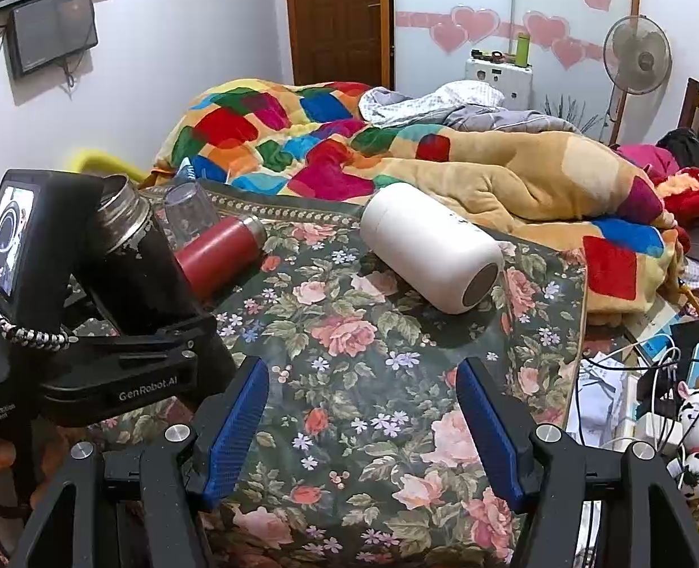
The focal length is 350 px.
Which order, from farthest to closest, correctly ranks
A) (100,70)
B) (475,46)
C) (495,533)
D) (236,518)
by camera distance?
1. (475,46)
2. (100,70)
3. (236,518)
4. (495,533)

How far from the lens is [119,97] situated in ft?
3.85

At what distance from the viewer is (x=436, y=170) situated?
0.68 m

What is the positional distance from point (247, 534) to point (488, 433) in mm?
244

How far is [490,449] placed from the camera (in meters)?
0.08

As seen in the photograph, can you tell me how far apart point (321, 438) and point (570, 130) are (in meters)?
0.87

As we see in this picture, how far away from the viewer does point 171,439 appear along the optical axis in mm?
72

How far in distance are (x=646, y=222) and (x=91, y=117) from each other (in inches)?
74.31

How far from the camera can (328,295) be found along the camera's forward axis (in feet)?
1.19

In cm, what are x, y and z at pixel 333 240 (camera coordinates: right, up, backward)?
(-1.9, 5.2, -42.4)

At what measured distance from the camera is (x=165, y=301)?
185 millimetres

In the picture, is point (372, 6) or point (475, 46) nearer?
point (475, 46)

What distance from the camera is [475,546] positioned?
0.609 ft

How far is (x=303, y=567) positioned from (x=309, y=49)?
120.94 inches

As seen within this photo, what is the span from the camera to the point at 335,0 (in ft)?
6.69

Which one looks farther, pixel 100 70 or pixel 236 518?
pixel 100 70

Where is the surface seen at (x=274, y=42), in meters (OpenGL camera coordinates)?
(-0.627, 1.951, -2.300)

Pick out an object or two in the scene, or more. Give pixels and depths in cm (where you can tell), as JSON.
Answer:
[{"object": "white cup", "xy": [432, 248], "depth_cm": 29.5}, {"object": "black steel flask", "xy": [144, 265], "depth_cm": 16.5}, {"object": "clear glass", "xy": [189, 211]}, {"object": "floral cloth", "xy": [370, 356], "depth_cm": 31.0}, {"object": "red flask", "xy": [218, 257], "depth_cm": 35.5}, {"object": "patchwork quilt", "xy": [398, 158], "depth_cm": 77.6}]
